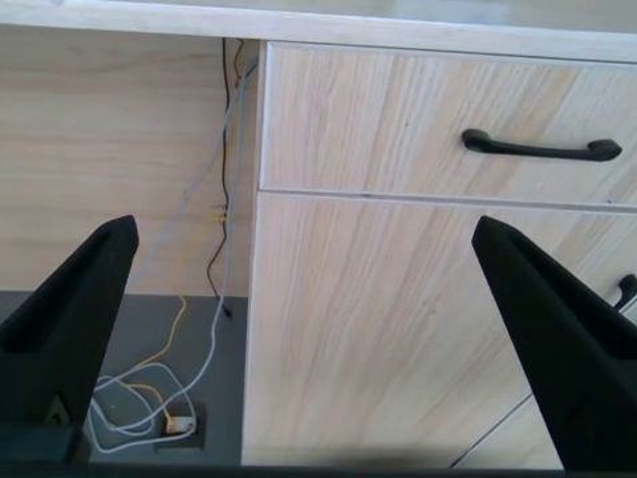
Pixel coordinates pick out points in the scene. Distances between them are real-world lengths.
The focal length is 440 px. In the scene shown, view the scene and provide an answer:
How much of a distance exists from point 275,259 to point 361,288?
10.5cm

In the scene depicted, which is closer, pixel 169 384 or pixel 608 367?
pixel 608 367

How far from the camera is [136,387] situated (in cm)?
106.4

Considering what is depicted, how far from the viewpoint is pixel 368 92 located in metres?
0.334

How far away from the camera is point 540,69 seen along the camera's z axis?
0.335 metres

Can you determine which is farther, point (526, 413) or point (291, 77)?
point (526, 413)

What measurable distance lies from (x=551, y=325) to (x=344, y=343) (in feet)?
1.620

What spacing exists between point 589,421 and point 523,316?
2.7 cm

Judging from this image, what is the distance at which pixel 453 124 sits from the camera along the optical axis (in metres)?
0.359

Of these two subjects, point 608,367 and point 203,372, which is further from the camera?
point 203,372

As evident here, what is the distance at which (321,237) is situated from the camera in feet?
1.439

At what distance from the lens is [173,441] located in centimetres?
99.8

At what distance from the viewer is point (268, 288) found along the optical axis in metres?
0.491

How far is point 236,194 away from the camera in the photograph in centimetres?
99.2

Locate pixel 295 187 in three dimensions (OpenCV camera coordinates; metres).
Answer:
(-0.021, -0.043, 0.393)

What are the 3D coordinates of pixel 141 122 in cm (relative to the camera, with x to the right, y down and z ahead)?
(-35.1, -22.9, 87.3)

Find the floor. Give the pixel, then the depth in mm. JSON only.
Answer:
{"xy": [211, 410], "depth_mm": 1051}

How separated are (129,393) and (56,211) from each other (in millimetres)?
470
